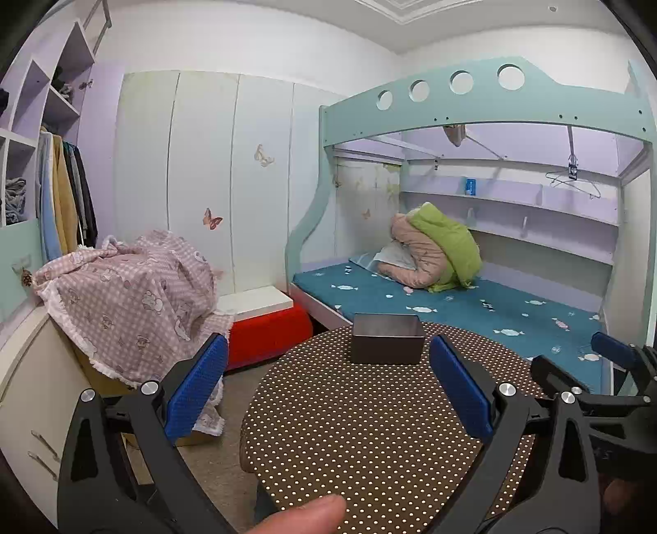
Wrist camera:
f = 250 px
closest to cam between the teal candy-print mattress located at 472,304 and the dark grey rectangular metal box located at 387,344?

the dark grey rectangular metal box

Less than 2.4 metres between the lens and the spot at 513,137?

yes

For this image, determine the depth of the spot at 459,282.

157.0 centimetres

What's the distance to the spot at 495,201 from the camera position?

150.8 centimetres

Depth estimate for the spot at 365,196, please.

201.6 centimetres

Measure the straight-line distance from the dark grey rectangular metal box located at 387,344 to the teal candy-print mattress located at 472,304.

114.7 centimetres

